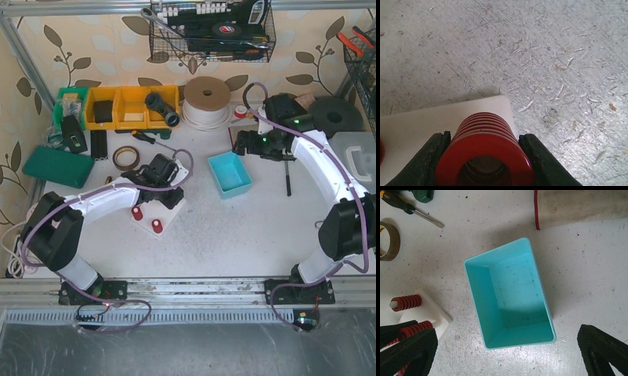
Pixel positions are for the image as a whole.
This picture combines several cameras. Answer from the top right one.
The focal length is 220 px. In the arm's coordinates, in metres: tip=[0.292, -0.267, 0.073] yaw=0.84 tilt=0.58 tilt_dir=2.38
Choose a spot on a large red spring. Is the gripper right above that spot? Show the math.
Large red spring: at (483, 132)
Going straight down, the gripper lands at: (486, 146)
Offset right in the image ≈ 0.000 m
Offset up in the image ≈ 0.009 m
Image right, in the arm's axes = (cos(yaw), sin(yaw)) = (cos(0.84), sin(0.84)) = (0.667, 0.745)
Image up, in the arm's axes = (-sin(yaw), cos(yaw)) = (-0.745, 0.667)
Move = offset right × image right + offset up × image up = 0.000 × (0.667, 0.745) + 0.009 × (-0.745, 0.667) = (-0.007, 0.006) m
New position = tip + move = (0.292, -0.267) + (-0.007, 0.006) = (0.285, -0.261) m
Distance to move = √((-0.007)² + 0.006²) = 0.009 m
Lined up (within 0.02 m)? 0.009 < 0.02, so yes
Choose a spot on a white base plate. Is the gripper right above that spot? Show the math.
White base plate: at (413, 123)
Going straight down, the gripper lands at: (486, 146)
Offset right in the image ≈ -0.050 m
Offset up in the image ≈ 0.003 m
Image right, in the arm's axes = (cos(yaw), sin(yaw)) = (cos(0.84), sin(0.84)) = (0.667, 0.745)
Image up, in the arm's axes = (-sin(yaw), cos(yaw)) = (-0.745, 0.667)
Move = offset right × image right + offset up × image up = -0.050 × (0.667, 0.745) + 0.003 × (-0.745, 0.667) = (-0.036, -0.035) m
New position = tip + move = (0.292, -0.267) + (-0.036, -0.035) = (0.256, -0.302) m
Distance to move = √((-0.036)² + (-0.035)²) = 0.050 m
Lined up (within 0.02 m)? 0.050 ≥ 0.02, so no
